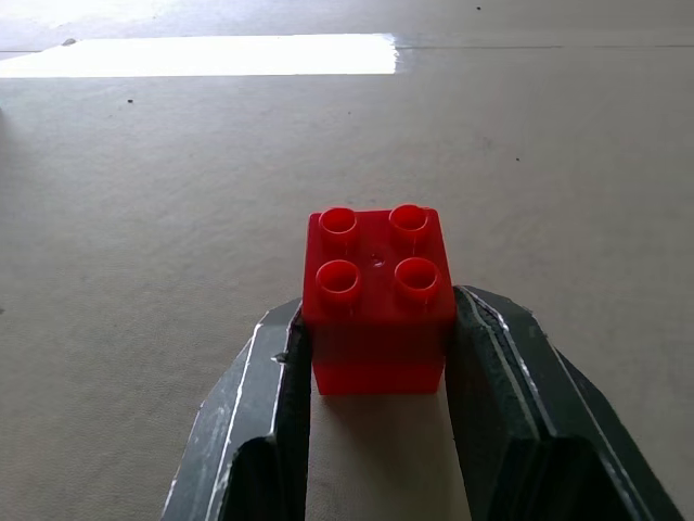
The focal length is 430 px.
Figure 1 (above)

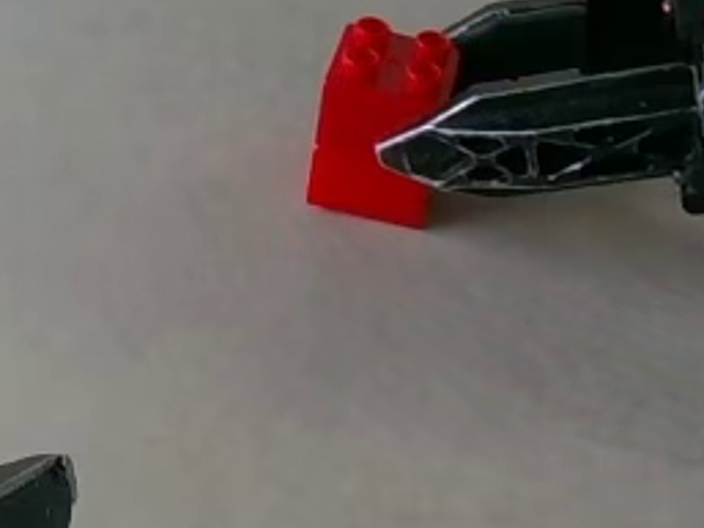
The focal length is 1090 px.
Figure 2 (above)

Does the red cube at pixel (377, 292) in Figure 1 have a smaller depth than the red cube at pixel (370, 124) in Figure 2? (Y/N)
Y

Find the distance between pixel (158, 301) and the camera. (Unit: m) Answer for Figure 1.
around 0.124 m

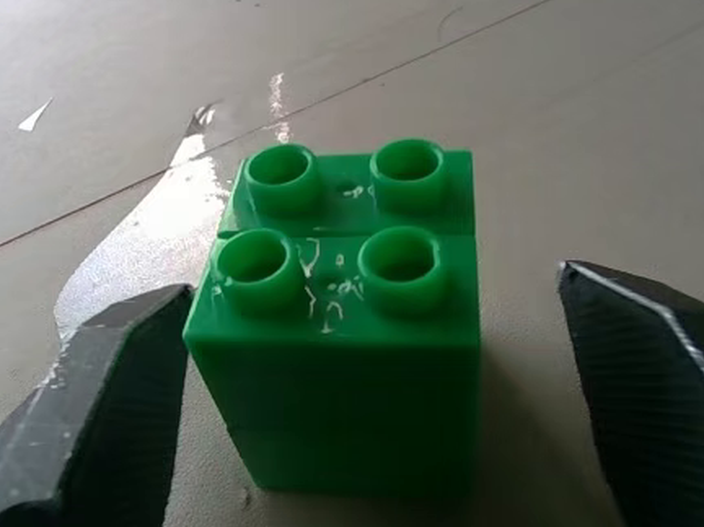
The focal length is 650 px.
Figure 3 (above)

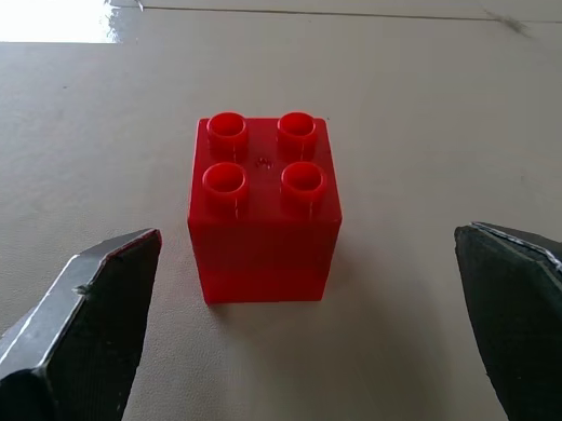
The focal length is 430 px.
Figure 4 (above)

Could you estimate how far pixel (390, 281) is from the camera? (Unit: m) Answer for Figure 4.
around 0.127 m

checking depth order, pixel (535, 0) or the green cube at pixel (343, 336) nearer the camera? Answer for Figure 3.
the green cube at pixel (343, 336)

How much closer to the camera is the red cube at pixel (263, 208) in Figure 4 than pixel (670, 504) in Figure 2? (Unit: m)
0.118 m

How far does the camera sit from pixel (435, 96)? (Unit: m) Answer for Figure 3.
around 0.164 m

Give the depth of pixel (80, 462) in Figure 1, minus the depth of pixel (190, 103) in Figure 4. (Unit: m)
-0.075 m

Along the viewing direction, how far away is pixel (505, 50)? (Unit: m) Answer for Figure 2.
around 0.276 m

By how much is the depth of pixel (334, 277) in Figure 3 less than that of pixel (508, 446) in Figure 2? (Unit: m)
0.148 m

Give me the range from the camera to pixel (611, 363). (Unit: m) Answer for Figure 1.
around 0.103 m

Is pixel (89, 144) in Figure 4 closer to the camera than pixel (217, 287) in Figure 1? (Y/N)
N

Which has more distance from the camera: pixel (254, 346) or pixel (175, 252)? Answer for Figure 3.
pixel (175, 252)

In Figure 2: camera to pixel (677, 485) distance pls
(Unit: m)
around 0.223 m

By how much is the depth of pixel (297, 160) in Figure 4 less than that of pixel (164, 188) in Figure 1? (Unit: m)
0.057 m

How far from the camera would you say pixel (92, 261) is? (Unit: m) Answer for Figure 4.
around 0.073 m

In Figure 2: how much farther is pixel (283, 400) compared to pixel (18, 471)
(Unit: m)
around 0.141 m

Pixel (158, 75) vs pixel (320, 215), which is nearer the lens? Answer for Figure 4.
pixel (320, 215)

